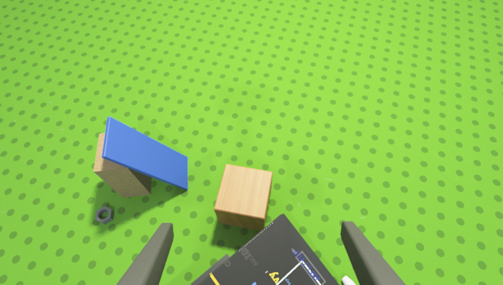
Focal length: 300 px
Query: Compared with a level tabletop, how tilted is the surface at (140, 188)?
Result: 90 deg
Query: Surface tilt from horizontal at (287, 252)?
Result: 16 deg
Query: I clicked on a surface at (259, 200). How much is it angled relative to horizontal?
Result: 0 deg
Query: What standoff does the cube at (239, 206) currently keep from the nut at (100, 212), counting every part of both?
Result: 12 cm
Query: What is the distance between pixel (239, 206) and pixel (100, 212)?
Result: 16 cm
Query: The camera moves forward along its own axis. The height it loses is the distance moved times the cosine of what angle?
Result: 30 deg
